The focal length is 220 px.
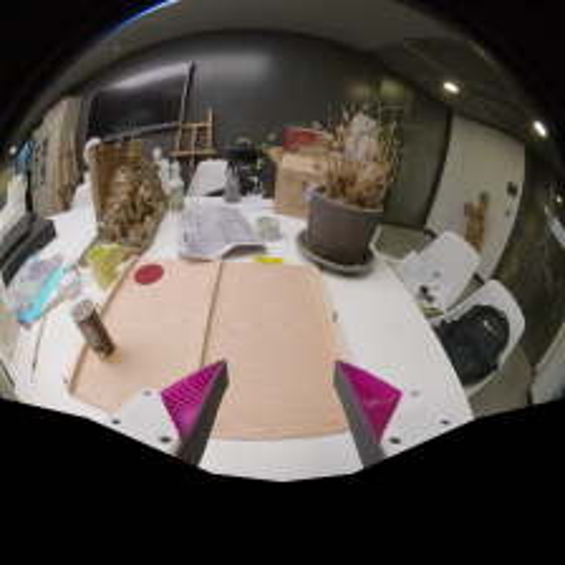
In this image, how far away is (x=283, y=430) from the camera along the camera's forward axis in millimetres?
284

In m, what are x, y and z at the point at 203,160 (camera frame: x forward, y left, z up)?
(2.107, 0.917, 1.375)

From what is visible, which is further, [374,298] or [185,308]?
[374,298]

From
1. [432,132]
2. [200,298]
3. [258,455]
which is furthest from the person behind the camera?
[432,132]

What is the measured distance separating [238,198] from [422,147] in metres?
3.400

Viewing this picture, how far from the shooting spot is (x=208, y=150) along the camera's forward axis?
198.6 centimetres

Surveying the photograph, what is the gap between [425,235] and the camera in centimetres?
338.9

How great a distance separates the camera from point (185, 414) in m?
0.084

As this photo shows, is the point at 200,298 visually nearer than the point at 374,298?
Yes

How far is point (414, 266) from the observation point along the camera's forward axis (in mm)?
1249

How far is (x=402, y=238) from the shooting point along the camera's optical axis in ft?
9.784

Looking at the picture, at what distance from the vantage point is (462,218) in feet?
9.116

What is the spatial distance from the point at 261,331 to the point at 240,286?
0.484 ft

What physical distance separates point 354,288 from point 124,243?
0.709 meters

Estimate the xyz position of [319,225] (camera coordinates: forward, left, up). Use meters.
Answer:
(0.609, -0.100, 0.158)

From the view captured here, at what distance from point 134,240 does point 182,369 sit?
0.449 meters

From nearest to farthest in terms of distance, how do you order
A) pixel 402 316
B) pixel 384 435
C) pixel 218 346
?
1. pixel 384 435
2. pixel 218 346
3. pixel 402 316

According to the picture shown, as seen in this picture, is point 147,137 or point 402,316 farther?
point 147,137

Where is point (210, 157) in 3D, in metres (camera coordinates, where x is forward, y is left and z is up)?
(2.072, 0.813, 1.373)

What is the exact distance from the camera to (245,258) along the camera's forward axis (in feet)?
2.109

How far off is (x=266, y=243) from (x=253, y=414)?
21.46 inches

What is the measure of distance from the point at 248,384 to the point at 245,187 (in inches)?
70.02

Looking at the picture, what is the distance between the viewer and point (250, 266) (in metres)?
0.611
